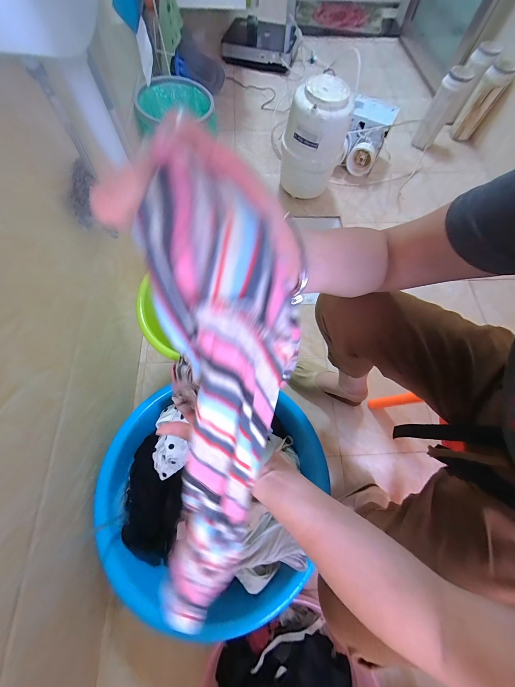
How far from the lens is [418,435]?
20.08 inches

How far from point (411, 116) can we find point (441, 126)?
60.1 cm

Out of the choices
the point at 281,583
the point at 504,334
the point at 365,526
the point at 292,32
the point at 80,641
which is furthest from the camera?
the point at 292,32

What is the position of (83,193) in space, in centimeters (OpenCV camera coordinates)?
(-36.4, -31.4, 51.4)

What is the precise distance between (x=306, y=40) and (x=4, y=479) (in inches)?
88.08

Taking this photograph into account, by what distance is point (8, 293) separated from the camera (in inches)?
15.05

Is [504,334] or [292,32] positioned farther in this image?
[292,32]

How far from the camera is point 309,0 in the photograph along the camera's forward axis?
144.1 centimetres

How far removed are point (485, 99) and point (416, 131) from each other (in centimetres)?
30.8

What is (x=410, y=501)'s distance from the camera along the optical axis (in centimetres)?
35.8

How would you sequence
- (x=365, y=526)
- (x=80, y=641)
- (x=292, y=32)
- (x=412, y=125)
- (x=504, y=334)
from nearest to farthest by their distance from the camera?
(x=365, y=526) < (x=504, y=334) < (x=80, y=641) < (x=412, y=125) < (x=292, y=32)

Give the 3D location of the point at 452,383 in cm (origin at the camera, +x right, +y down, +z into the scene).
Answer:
(30.7, 6.3, 38.8)

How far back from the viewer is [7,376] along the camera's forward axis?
14.38 inches

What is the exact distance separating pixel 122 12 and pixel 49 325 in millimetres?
723

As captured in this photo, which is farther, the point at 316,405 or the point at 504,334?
the point at 316,405

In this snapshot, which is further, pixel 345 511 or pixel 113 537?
pixel 113 537

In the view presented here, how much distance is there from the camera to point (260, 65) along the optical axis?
50.56 inches

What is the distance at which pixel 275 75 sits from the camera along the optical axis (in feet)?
4.159

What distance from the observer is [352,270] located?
259mm

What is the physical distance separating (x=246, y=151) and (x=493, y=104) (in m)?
1.135

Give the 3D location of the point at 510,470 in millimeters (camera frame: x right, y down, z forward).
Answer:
(340, 171, 331)

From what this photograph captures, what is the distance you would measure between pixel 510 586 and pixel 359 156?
1339 millimetres

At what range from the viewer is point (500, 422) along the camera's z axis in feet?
1.180
